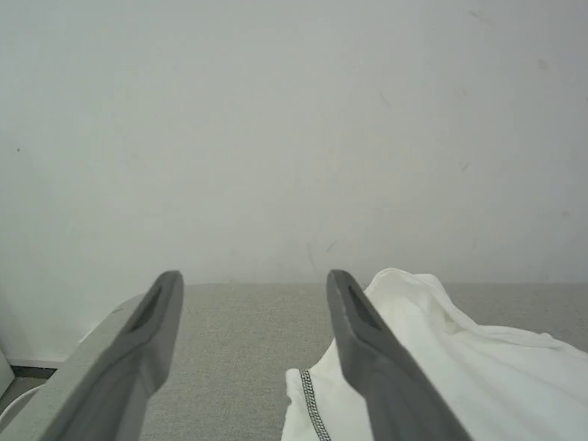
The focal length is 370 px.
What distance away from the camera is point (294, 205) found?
0.622 meters

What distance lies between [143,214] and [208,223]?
0.126 metres

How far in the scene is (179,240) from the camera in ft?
2.226

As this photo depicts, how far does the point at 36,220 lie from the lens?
2.292ft

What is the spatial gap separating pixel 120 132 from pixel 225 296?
0.340 metres

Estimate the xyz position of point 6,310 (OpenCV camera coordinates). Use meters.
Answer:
(-0.694, 0.217, 0.819)

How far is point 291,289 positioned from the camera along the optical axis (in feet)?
1.628

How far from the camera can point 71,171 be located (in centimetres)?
64.5

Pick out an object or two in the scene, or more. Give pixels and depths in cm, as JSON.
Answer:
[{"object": "shirt", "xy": [537, 416], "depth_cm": 24.7}, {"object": "pale wall", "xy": [269, 118], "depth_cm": 56.8}]

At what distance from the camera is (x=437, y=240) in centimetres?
61.6

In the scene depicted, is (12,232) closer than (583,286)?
No

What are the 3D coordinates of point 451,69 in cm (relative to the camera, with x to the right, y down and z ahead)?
(21.3, -20.4, 51.3)

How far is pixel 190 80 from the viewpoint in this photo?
0.558 meters

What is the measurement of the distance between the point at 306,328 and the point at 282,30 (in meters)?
0.402

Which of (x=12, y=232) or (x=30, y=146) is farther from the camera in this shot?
(x=12, y=232)

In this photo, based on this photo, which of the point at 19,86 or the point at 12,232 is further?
the point at 12,232

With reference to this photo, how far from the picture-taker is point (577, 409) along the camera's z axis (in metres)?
0.242

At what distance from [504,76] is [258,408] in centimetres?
51.4
